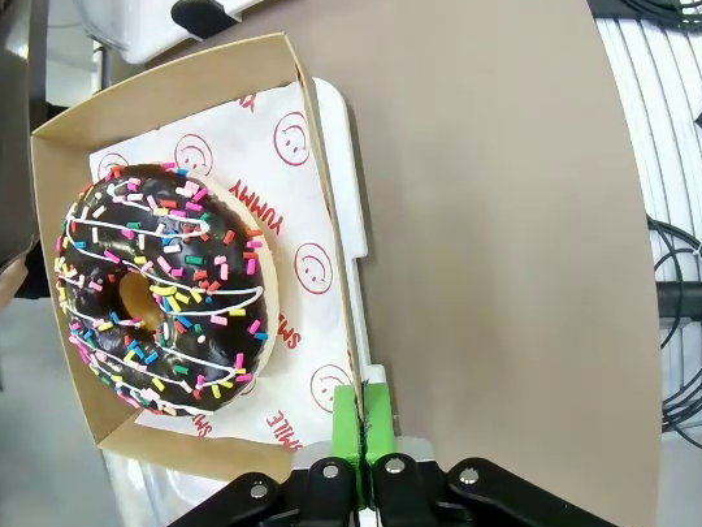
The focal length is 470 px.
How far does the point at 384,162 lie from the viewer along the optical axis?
16.94 inches

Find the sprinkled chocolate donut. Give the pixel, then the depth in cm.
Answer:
(198, 279), 15.7 cm

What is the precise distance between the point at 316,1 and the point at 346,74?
0.10 meters

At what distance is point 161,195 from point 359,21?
36.1 centimetres

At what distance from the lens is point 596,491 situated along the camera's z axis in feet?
1.19

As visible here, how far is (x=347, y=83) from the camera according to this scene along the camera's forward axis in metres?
0.44

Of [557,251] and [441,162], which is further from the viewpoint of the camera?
[441,162]

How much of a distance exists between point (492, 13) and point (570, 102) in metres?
0.11

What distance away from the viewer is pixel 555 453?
0.38 m

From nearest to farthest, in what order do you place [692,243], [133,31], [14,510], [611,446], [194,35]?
[611,446], [692,243], [194,35], [133,31], [14,510]

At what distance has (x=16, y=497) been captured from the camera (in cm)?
230.6

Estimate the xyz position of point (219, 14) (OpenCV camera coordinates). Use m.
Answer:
(-0.148, -0.279, 0.465)

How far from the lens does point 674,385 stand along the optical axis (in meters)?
0.43

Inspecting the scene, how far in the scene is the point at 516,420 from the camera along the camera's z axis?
390 mm

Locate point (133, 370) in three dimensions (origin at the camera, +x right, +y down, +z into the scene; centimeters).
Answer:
(-9.0, 4.4, 17.7)

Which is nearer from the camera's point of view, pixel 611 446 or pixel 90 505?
pixel 611 446

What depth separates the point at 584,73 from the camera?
35.7 cm

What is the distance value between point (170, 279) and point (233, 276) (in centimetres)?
2.3
